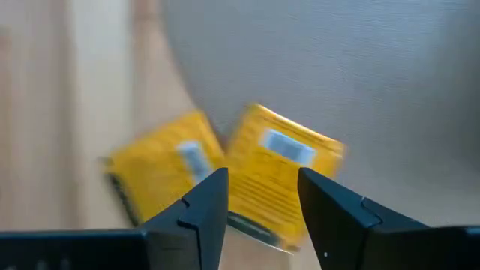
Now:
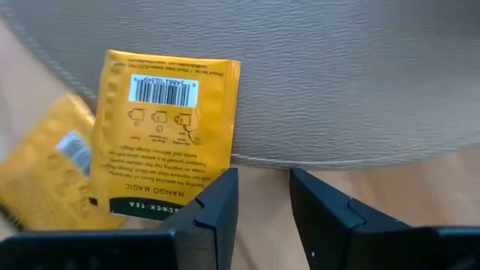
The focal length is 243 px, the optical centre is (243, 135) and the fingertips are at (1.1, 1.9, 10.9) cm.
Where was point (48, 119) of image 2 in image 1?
[179, 126]
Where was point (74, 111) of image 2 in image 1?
[199, 127]
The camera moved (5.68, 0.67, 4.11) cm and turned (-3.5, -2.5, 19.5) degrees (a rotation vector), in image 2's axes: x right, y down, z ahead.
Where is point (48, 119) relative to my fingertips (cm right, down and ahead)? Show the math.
Same point in image 1: (179, 126)
Lens distortion: small
With the camera's turn undone = (179, 126) rotated by (3.5, 2.5, -19.5) degrees = (188, 131)
Disparity in x = 188 − 48 = 140 px
Pixels from centre = 188 − 243 = -55 px
Depth = (focal length × move right − pixels from centre × move ahead) ÷ disparity = (243 × 5.68 − (-55) × 4.11) ÷ 140 = (1380.24 − (-226.05)) ÷ 140 = 1606.29 ÷ 140 = 11.5 cm
Right of the camera = (x − centre x) × depth ÷ focal length = (48 − 243) × 11.5 ÷ 243 = -9.2 cm
Down from the camera = (y − centre y) × depth ÷ focal length = (119 − 135) × 11.5 ÷ 243 = -0.8 cm
Offset = (right, down, depth) − fingertips = (-9.2, -0.8, 11.5) − (1.1, 1.9, 10.9) = (-10.3, -2.7, 0.6) cm
Is that point where the fingertips would close? no
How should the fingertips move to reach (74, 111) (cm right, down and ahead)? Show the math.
Same point in image 1: (199, 127)
Lens distortion: small
With the camera's turn undone = (199, 127) rotated by (3.5, 2.5, -19.5) degrees = (207, 126)
Disparity in x = 207 − 74 = 133 px
Pixels from centre = 207 − 243 = -36 px
Depth = (focal length × move right − pixels from centre × move ahead) ÷ disparity = (243 × 5.68 − (-36) × 4.11) ÷ 133 = (1380.24 − (-147.96)) ÷ 133 = 1528.2 ÷ 133 = 11.5 cm
Right of the camera = (x − centre x) × depth ÷ focal length = (74 − 243) × 11.5 ÷ 243 = -8.0 cm
Down from the camera = (y − centre y) × depth ÷ focal length = (111 − 135) × 11.5 ÷ 243 = -1.1 cm
Offset = (right, down, depth) − fingertips = (-8.0, -1.1, 11.5) − (1.1, 1.9, 10.9) = (-9.1, -3.0, 0.6) cm
Is that point where the fingertips would close? no
